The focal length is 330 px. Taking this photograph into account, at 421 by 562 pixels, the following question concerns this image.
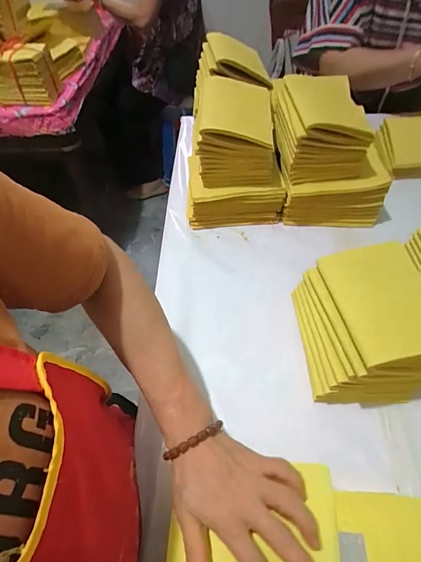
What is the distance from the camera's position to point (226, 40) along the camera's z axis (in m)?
0.684

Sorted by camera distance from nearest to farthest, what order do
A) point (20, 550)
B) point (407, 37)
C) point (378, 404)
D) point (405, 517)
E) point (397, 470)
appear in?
point (20, 550) → point (405, 517) → point (397, 470) → point (378, 404) → point (407, 37)

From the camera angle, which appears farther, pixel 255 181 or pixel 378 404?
pixel 255 181

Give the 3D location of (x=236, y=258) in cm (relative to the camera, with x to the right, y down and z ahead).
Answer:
(4.4, -3.8, 56.6)

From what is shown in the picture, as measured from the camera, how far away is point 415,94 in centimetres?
94.9

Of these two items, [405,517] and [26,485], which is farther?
[405,517]

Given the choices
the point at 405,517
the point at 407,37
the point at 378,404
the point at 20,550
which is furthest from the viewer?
the point at 407,37

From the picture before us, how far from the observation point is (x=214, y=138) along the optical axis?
49.5cm

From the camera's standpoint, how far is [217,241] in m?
0.596

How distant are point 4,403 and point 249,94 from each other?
624mm

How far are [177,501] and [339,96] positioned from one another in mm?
686

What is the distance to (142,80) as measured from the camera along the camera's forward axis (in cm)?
153.5

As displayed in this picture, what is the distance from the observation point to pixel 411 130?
2.190 ft

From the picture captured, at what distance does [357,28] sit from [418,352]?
0.804m

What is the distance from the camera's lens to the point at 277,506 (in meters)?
0.273

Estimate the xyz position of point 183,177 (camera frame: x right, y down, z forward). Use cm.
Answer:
(-6.6, -25.1, 80.9)

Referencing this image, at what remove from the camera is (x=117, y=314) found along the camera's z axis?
309mm

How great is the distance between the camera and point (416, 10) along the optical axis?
2.708ft

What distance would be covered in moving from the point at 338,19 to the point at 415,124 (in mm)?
326

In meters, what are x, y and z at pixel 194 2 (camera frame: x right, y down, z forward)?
(-0.062, -1.084, 1.294)

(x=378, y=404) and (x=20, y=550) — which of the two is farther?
(x=378, y=404)

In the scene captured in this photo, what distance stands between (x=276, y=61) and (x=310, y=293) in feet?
3.429

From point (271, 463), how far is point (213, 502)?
0.202 ft
